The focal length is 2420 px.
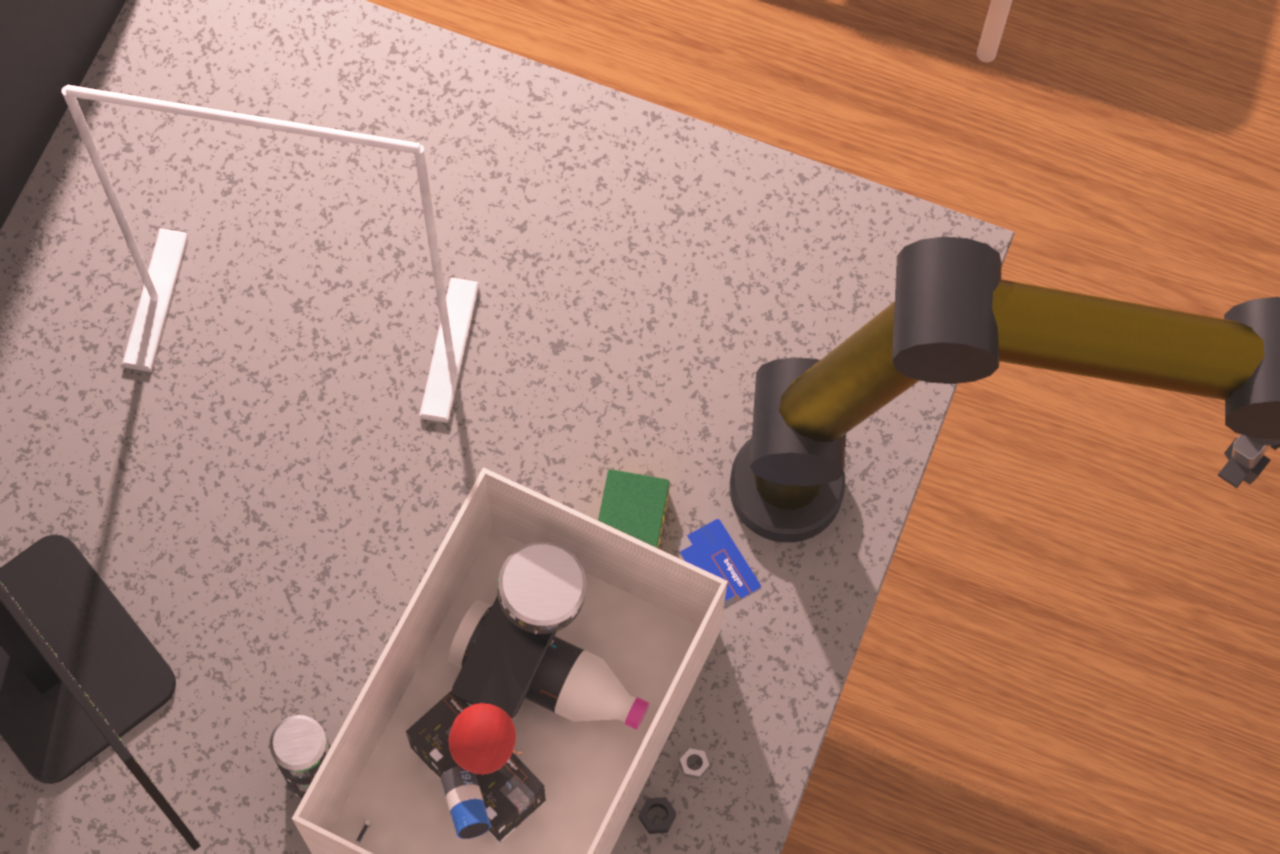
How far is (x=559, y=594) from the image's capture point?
91.70 inches

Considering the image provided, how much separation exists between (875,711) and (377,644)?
36.93 inches

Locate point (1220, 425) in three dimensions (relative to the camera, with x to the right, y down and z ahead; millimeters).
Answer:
(796, -2, 3323)

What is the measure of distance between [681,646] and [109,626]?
0.576 metres

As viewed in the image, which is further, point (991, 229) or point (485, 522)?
point (991, 229)

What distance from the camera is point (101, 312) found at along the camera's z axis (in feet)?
8.438

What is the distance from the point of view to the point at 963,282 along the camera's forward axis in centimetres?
202.6

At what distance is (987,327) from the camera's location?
79.69 inches

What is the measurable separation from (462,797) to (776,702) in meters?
0.347

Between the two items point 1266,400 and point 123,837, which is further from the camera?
point 123,837

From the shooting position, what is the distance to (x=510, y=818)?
2.318 meters

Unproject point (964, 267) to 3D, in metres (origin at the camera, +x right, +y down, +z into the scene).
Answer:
(0.272, -0.134, 2.032)

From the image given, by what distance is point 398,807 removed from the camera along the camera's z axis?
2.381 meters

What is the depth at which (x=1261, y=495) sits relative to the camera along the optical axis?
10.783 ft

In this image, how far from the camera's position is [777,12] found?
11.646ft

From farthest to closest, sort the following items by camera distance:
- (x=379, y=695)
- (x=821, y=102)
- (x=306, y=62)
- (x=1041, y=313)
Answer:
(x=821, y=102) → (x=306, y=62) → (x=379, y=695) → (x=1041, y=313)

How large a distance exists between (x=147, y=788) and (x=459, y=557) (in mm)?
486

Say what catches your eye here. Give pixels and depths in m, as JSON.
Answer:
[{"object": "can", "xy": [299, 751], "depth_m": 2.267}]
